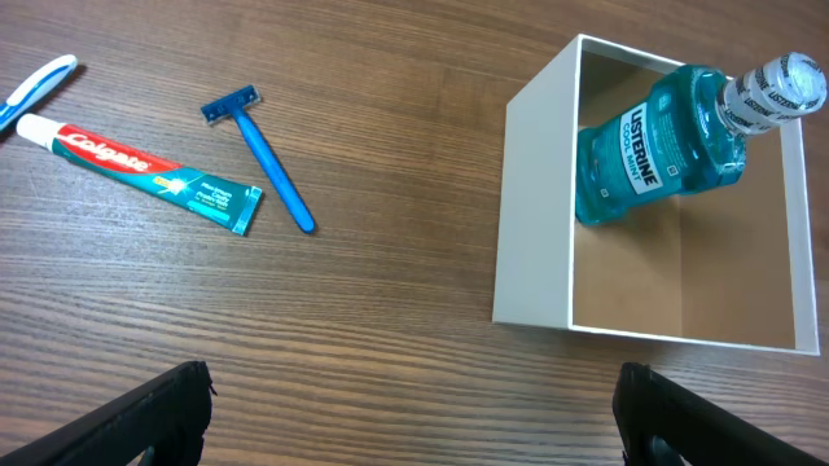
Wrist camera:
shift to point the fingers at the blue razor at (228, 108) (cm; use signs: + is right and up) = (-13, +2)
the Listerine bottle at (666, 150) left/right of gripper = right
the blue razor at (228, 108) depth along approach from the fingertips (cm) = 23
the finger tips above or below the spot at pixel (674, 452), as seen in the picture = above
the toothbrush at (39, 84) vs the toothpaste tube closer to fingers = toothpaste tube
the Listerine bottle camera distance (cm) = 25
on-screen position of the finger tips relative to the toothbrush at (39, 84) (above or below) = below
